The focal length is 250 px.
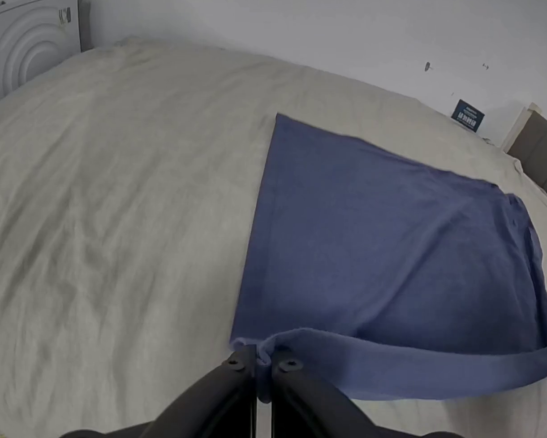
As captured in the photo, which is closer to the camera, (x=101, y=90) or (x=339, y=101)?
(x=101, y=90)

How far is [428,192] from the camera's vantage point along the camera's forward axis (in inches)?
15.60

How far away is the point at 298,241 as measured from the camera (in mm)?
269

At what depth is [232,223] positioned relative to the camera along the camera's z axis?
268 millimetres

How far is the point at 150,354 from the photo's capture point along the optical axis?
165 millimetres

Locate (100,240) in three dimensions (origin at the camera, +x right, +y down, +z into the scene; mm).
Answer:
(-176, 19, 218)

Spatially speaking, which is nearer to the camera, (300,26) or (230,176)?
(230,176)

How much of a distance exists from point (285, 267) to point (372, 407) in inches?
6.14

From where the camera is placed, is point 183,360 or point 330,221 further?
point 330,221

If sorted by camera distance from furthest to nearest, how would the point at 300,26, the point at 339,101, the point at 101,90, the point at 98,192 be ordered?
the point at 300,26, the point at 339,101, the point at 101,90, the point at 98,192

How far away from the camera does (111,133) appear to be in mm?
336

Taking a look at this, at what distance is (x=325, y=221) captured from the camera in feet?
0.97

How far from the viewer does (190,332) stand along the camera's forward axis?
0.606 feet

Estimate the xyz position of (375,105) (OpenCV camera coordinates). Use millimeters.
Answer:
(304, -342, 677)

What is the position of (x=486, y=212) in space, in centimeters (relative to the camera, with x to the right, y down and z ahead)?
(44.1, -2.2, 40.6)

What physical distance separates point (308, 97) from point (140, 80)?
40.7cm

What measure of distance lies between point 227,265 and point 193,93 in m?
0.40

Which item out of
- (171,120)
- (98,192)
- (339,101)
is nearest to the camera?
(98,192)

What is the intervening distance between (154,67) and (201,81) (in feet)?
0.68

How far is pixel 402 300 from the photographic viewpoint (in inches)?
9.59

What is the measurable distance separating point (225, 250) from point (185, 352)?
0.10 metres

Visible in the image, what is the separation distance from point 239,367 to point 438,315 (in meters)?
0.26

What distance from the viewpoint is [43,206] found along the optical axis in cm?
22.6
